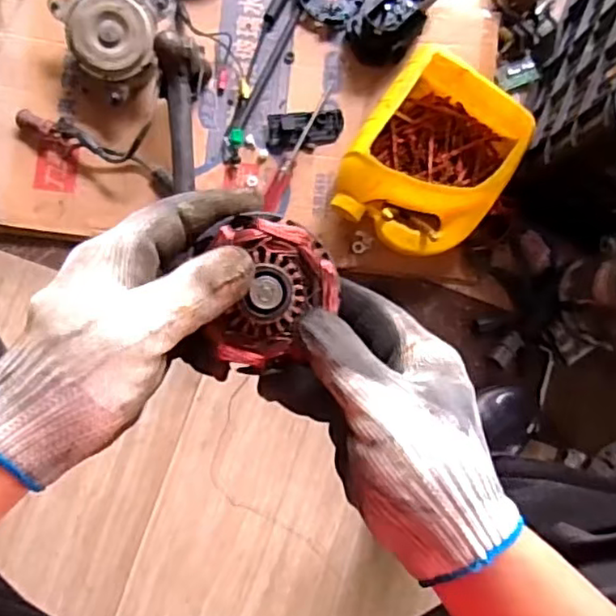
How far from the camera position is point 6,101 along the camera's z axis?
76.6cm

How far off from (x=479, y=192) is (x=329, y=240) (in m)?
0.196

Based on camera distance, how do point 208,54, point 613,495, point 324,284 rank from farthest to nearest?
point 208,54 > point 613,495 > point 324,284

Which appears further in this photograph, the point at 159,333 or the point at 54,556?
the point at 54,556

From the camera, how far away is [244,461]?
77.2cm

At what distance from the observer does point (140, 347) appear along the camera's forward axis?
258 mm

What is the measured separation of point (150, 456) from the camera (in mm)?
758

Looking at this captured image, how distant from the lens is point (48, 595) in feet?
2.383

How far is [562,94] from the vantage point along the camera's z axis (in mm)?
755

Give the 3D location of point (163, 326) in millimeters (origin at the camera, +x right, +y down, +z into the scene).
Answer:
(-61, 8, 263)

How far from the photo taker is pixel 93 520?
0.741 metres

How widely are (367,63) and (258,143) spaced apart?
177mm

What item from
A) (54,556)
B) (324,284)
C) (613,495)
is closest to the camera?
(324,284)

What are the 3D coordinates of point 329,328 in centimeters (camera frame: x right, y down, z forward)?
(1.0, 1.0, 28.7)

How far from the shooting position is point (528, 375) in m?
0.827

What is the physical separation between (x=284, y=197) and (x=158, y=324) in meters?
0.552

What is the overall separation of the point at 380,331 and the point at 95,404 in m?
0.138

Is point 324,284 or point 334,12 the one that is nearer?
point 324,284

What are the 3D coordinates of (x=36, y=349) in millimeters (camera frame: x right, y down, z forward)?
(-113, 18, 258)

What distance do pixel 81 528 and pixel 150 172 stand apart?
438 millimetres

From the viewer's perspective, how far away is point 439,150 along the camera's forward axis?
31.25 inches

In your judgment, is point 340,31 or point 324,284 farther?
point 340,31

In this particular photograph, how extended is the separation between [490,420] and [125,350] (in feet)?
2.013
